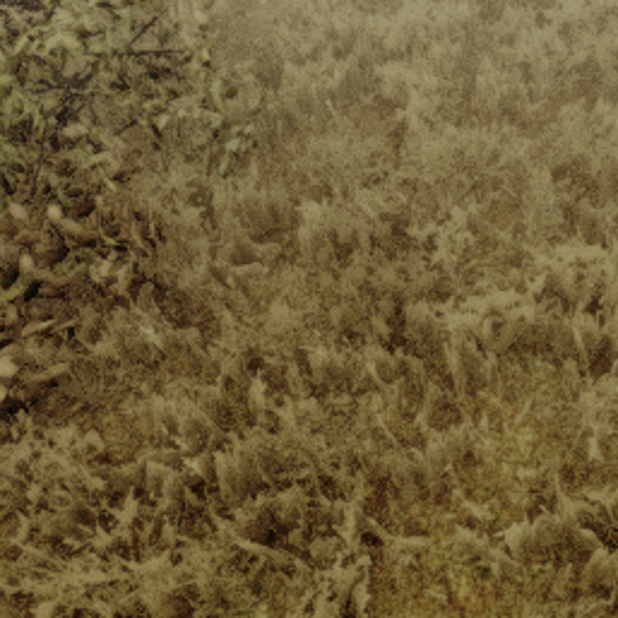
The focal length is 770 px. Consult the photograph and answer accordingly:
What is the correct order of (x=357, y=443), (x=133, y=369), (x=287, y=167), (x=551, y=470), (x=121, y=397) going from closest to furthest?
1. (x=551, y=470)
2. (x=357, y=443)
3. (x=133, y=369)
4. (x=121, y=397)
5. (x=287, y=167)

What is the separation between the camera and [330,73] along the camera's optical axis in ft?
17.7

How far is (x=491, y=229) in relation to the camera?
176 inches

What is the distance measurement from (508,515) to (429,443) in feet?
1.81

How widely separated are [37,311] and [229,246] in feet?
3.47

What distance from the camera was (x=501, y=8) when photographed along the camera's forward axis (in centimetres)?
577

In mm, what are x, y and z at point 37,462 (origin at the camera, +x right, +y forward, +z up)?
(-1097, 3863, -600)

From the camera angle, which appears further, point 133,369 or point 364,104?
point 364,104

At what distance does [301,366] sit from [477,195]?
1.36 m

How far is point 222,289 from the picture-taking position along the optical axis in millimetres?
4544

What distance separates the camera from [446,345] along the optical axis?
3.71m

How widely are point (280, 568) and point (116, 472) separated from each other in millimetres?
856

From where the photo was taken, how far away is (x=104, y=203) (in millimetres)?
4591

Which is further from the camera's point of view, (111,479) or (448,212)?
(448,212)

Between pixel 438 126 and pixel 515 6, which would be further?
pixel 515 6

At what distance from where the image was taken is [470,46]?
222 inches

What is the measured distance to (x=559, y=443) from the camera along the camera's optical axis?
376 centimetres

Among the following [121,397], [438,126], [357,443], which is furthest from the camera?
[438,126]

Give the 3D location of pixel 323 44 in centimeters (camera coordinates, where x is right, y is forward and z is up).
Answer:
(10, 551, 194)

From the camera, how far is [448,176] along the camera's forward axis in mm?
4347

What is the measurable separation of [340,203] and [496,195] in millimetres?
989

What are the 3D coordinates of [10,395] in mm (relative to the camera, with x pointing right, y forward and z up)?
(-1288, 4061, -333)

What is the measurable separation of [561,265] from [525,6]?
3.07 m
